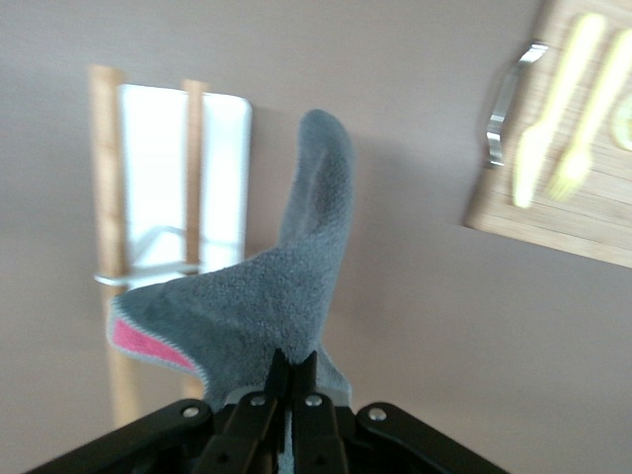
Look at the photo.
Which one is more in the foreground, the tray seen at <147, 168> or the cloth seen at <267, 296>? The cloth is nearer.
does the spot at pixel <133, 166> sit further than 20 cm away from the lens
Return a boolean. True
Which is closer: the spot at pixel <126, 272>, the spot at pixel <137, 43>? The spot at pixel <126, 272> is nearer the lens.
Please determine how far apart the spot at pixel <611, 105> and the tray seen at <147, 168> are. (in centimetres) Best guess: 43.6 cm.
Check: the spot at pixel <611, 105> nearer than 51 cm to camera? Return a boolean. True
How far is the spot at pixel <23, 277> from where the picture was taken? (in centimetres) It's roughly 35.1 cm from the lens.
Which is more close to camera, the spot at pixel <334, 196> or the spot at pixel <44, 442>? Pretty sure it's the spot at pixel <334, 196>.
